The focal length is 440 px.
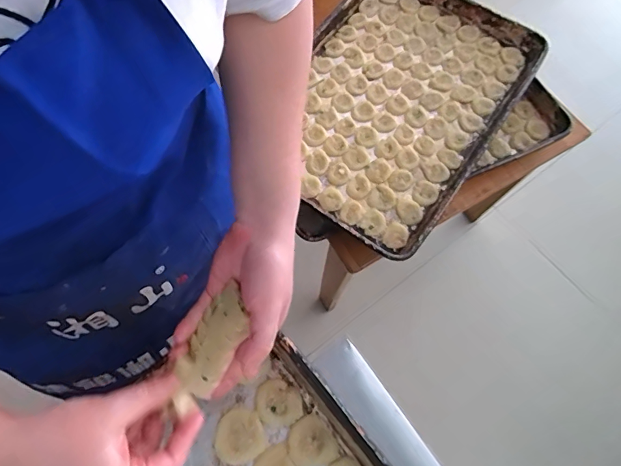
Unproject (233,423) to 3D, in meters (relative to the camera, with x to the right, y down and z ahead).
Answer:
(-0.078, 0.183, 0.448)

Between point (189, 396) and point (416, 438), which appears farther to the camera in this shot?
point (416, 438)

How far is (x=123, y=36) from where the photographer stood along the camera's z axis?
0.575ft

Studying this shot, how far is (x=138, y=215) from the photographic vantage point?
337 millimetres

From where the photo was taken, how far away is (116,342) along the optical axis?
471 mm

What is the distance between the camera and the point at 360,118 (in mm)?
897

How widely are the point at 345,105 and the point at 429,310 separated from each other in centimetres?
96.5

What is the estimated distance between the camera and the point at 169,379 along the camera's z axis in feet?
1.184

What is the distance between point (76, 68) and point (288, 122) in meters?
0.207

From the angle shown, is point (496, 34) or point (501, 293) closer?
point (496, 34)

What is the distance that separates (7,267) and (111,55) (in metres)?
0.208

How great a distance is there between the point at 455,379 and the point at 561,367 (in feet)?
1.025

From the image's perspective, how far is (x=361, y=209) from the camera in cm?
81.3

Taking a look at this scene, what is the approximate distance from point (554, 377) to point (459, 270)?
40.5 centimetres

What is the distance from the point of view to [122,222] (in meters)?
0.328

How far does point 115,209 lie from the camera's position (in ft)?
1.019

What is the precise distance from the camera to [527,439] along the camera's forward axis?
146.4cm

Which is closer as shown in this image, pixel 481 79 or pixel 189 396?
pixel 189 396

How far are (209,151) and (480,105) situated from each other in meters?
0.697

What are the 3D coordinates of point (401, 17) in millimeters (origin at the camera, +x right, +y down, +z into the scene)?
(203, -490, 981)

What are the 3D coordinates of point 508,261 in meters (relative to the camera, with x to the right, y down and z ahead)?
(0.630, 0.081, 1.527)

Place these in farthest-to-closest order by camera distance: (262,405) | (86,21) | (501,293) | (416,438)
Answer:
(501,293) → (416,438) → (262,405) → (86,21)

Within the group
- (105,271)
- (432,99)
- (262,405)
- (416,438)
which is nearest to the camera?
(105,271)
